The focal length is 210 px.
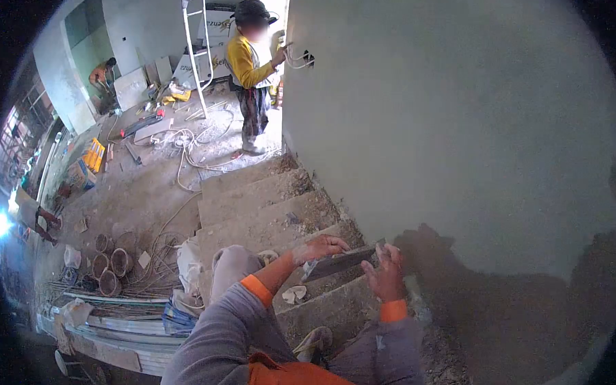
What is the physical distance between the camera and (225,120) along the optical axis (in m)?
2.24

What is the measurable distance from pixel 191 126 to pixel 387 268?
252.6 centimetres

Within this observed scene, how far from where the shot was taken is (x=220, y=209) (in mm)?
1339

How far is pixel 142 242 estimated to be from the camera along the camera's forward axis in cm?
147.0

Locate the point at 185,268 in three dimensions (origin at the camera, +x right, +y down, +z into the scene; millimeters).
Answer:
(-847, 506, 1195)

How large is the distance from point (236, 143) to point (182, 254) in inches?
49.51

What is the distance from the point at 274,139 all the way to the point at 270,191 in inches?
36.82

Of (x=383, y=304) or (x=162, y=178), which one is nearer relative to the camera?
(x=383, y=304)

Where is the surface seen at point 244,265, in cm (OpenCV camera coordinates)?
(-15.5, 17.2, 46.8)

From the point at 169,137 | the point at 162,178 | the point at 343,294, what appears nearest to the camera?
the point at 343,294

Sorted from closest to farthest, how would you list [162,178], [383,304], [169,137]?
1. [383,304]
2. [162,178]
3. [169,137]

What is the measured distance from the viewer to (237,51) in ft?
3.22

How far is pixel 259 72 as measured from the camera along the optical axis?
1102 mm

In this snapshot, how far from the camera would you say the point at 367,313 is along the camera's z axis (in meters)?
0.73

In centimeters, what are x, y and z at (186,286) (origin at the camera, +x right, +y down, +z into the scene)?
(-86.8, 65.1, 119.9)

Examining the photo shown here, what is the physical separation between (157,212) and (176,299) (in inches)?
33.53

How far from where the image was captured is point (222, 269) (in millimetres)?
458

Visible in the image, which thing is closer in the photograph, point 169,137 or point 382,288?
point 382,288

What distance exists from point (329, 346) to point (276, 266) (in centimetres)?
46.7

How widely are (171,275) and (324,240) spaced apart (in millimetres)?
1631

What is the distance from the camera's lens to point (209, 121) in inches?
87.44

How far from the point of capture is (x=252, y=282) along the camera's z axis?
40.0 centimetres
